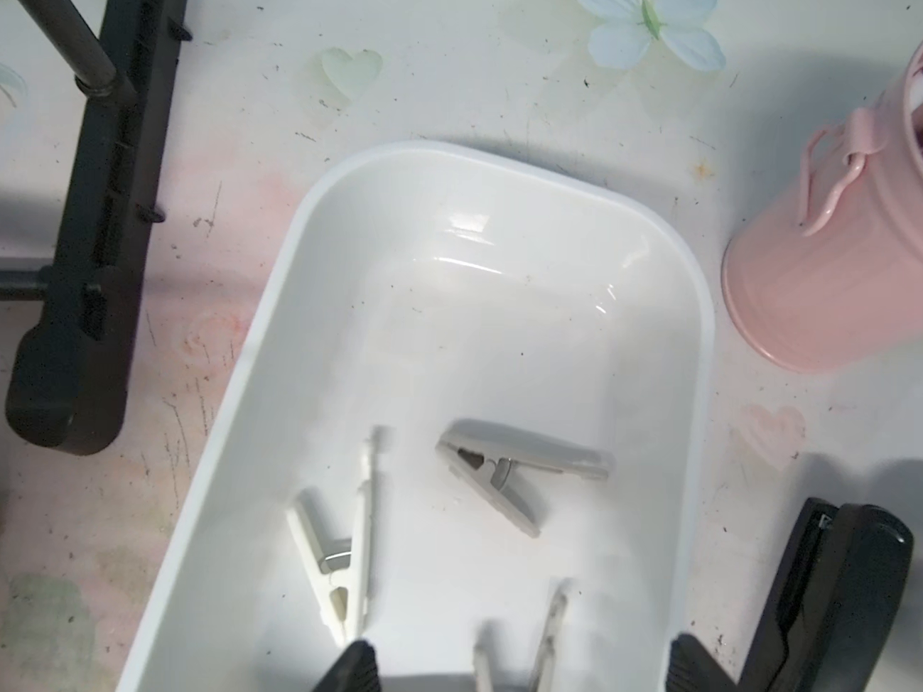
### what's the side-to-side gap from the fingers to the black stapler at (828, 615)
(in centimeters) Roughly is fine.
right 13

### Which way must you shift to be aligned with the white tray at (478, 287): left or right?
left

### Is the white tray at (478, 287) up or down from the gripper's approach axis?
up

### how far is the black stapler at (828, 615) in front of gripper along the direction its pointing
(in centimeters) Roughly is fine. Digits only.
7

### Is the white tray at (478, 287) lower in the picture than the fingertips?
no

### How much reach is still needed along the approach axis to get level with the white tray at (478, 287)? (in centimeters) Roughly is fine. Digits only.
17

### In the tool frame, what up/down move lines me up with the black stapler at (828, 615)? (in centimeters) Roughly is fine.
down 8

